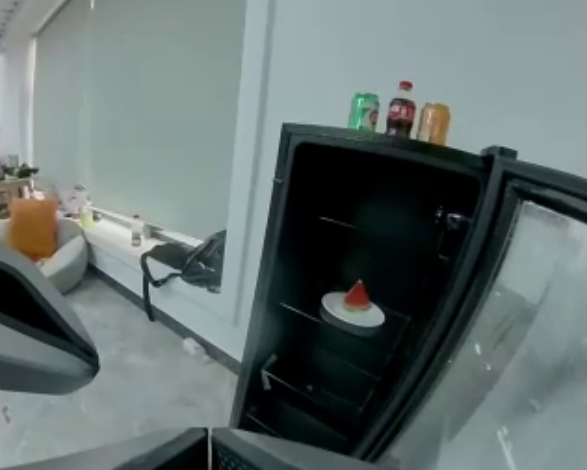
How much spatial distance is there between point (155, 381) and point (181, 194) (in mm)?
994

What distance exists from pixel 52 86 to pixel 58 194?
3.673 feet

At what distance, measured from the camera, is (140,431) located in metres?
0.791

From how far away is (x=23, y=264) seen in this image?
12.2 cm

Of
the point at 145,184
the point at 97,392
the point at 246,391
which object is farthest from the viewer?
the point at 145,184

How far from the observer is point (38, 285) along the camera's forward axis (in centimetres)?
12.2

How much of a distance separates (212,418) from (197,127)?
4.463 ft

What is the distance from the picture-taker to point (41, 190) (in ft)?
7.757

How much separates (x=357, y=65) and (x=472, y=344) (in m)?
0.741

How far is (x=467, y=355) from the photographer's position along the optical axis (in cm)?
40.3

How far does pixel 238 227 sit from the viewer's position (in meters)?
1.111

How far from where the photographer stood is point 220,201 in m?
1.343

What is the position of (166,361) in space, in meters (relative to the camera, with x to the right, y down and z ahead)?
(-0.621, 0.628, 1.201)

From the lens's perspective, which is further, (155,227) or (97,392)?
(155,227)

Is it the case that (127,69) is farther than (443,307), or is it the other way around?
(127,69)

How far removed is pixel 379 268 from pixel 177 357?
3.526 feet

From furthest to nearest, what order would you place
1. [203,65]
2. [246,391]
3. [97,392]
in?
[203,65]
[97,392]
[246,391]

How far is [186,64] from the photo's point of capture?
50.88 inches

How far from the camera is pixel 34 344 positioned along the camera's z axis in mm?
89

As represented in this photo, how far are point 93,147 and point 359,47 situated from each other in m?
1.991

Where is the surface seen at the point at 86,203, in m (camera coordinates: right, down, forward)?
(-1.737, -0.348, 2.007)

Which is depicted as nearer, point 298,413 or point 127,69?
point 298,413

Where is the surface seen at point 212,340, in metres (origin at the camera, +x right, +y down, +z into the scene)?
(-0.389, 0.524, 1.279)
